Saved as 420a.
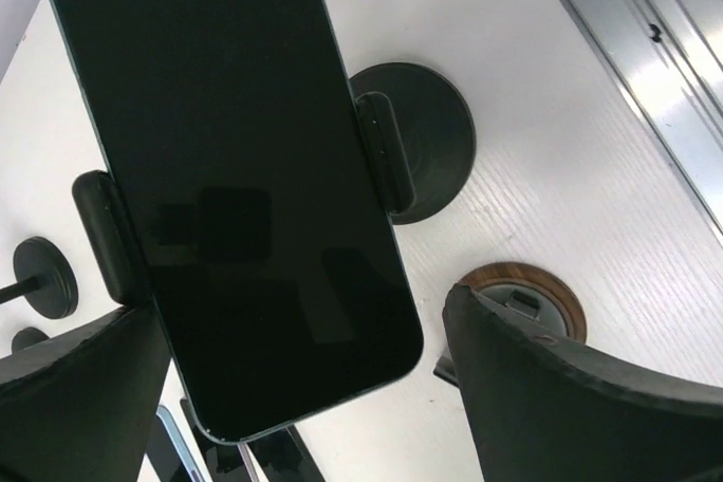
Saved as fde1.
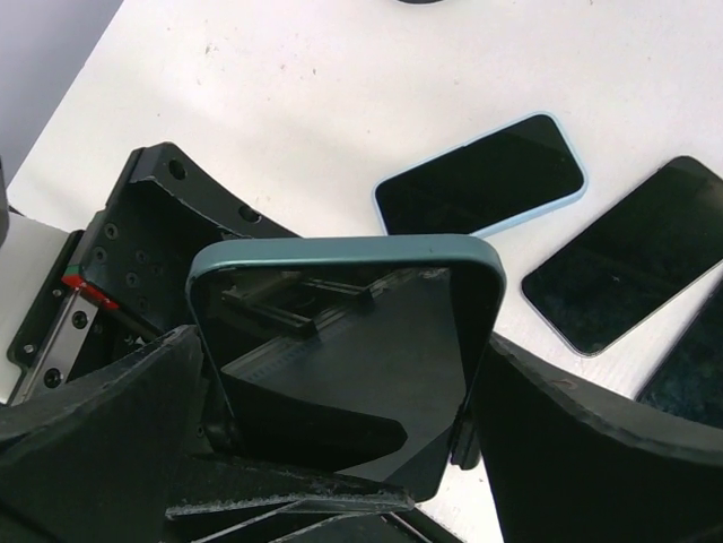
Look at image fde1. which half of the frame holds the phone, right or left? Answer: Right
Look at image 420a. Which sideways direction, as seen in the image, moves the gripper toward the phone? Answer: Left
